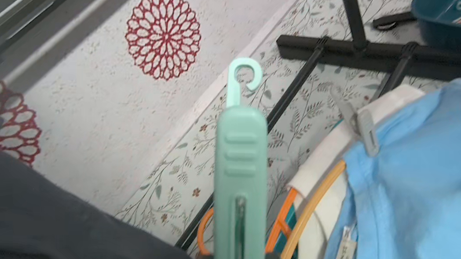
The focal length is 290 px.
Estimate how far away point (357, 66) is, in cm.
53.2
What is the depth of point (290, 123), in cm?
52.4
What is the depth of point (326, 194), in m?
0.29
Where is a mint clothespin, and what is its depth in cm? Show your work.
Pixel: (241, 187)
Endpoints: (213, 193), (267, 195)
Apparent span = sqrt((267 - 213)^2 + (195 - 193)^2) = 54 px
Real span: about 1.3 cm
Distance = focal length * real span / apparent span = 290 * 1.3 / 54 = 7.0 cm
